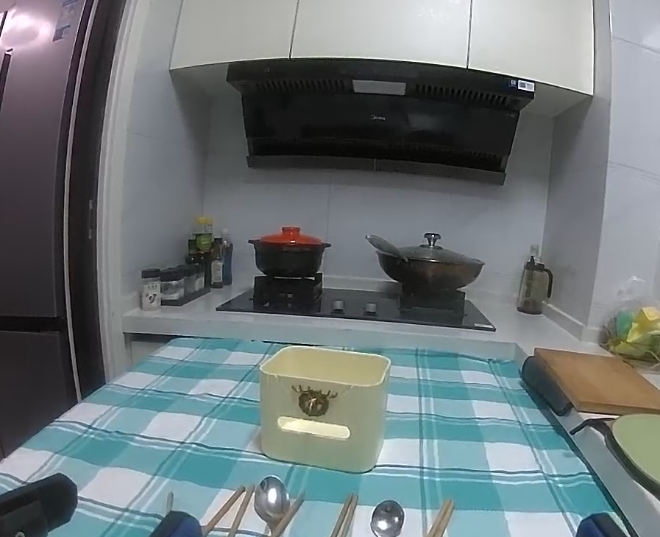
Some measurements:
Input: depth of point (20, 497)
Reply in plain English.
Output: That's 10.3 centimetres.
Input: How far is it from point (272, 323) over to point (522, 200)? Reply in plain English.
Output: Somewhere around 99.5 centimetres.
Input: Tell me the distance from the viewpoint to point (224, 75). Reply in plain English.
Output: Roughly 135.5 centimetres.
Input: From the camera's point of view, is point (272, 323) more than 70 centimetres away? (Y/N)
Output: Y
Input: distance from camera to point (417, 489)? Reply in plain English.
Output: Somewhere near 49.4 centimetres.
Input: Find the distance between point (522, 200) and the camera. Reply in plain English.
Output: Depth: 150.7 centimetres.
